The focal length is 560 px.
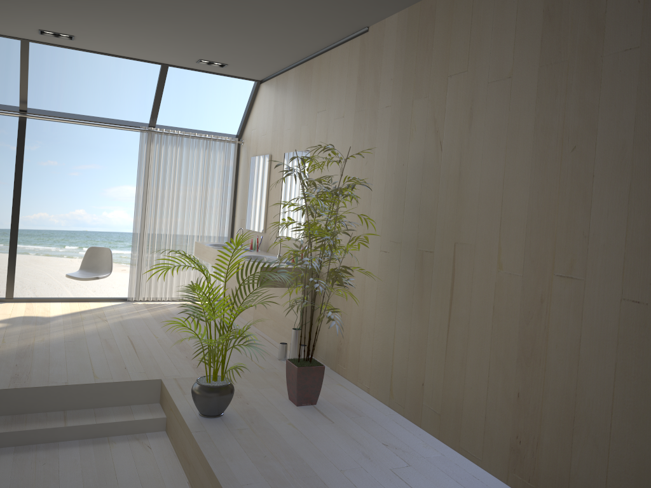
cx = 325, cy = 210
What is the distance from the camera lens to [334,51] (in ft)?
16.3

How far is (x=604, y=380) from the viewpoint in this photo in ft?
7.80

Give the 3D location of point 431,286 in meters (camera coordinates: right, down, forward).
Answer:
(0.66, 0.47, 3.48)

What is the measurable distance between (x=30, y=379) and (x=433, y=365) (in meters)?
2.68

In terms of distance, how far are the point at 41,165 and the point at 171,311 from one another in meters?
11.1

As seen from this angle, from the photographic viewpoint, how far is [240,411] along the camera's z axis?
139 inches

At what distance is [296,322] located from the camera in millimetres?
4962

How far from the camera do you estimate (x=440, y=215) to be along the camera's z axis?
3446 mm

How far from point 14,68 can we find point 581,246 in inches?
637

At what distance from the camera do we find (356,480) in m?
2.75

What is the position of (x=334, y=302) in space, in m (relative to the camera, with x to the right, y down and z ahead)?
(0.07, 0.76, 4.64)

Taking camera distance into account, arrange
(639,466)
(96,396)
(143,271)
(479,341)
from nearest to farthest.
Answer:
(639,466) < (479,341) < (96,396) < (143,271)

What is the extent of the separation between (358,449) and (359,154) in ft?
6.11

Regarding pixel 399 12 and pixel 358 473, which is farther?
pixel 399 12

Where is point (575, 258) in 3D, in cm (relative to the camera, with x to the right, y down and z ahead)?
(113, 22, 255)

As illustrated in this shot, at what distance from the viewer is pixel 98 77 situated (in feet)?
52.4

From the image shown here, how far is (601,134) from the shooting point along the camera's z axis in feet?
8.11

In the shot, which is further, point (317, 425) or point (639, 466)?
point (317, 425)

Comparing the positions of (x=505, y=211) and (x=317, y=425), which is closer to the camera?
(x=505, y=211)

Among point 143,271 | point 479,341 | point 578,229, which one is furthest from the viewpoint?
point 143,271

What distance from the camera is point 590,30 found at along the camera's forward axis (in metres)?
2.56

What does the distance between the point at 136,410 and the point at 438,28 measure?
10.6 ft

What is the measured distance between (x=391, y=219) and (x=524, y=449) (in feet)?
5.61
